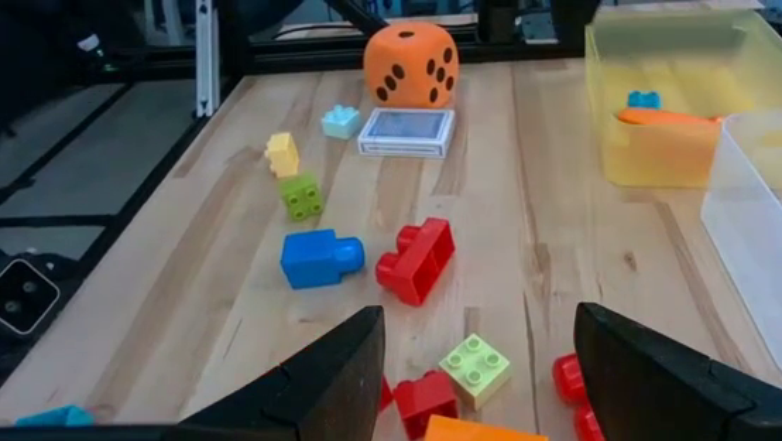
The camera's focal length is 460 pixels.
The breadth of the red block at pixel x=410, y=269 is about 4.0 centimetres.
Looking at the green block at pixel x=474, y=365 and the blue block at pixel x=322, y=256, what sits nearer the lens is the green block.
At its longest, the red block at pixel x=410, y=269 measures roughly 6.7 centimetres.
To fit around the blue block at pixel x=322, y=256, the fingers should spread 4.1 centimetres.
